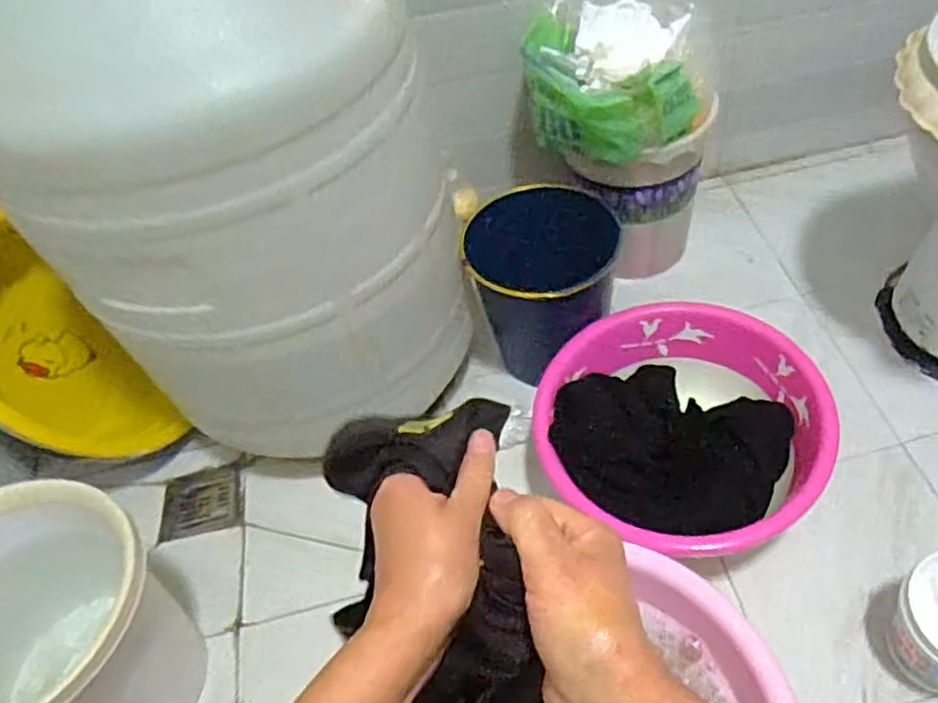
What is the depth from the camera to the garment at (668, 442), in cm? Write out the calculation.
Edges: (547, 434), (794, 434)
True span across the view ≈ 31.8 cm
Span in pixels = 794 - 547 = 247 px
Focal length ≈ 700 px
Distance = focal length × true span / span in pixels = 700 × 31.8 / 247 = 90.1 cm
